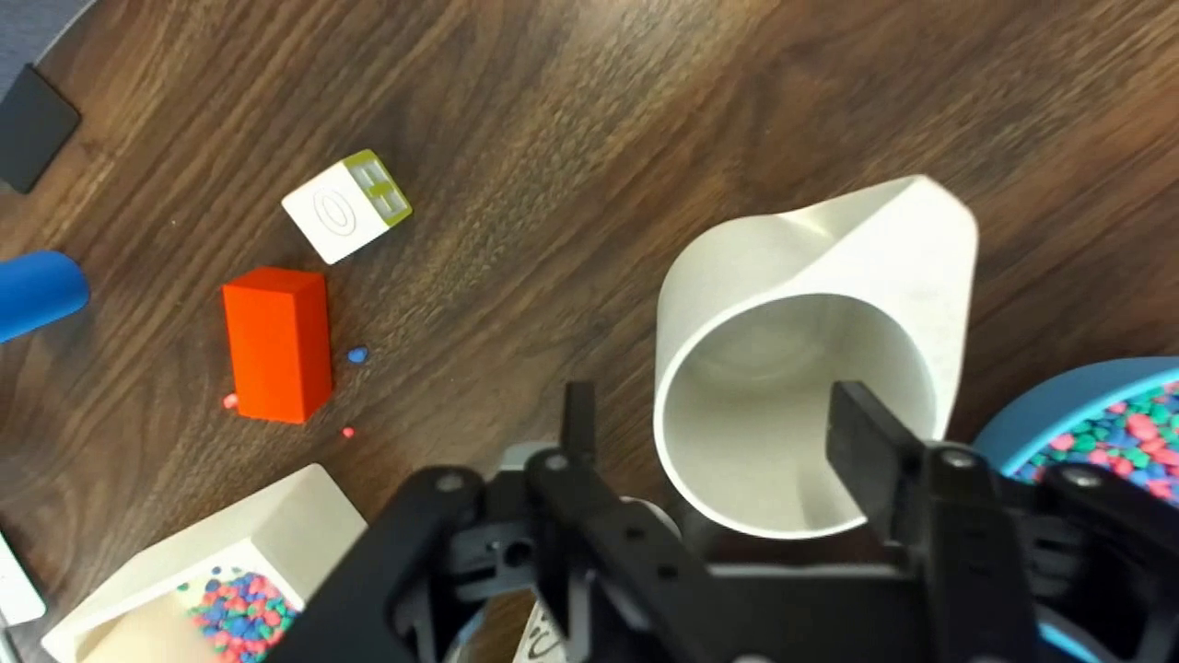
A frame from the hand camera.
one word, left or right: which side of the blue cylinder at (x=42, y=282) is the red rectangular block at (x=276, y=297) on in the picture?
Right
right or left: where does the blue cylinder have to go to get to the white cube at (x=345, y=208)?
Right
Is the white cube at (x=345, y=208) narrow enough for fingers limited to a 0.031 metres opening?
Nope
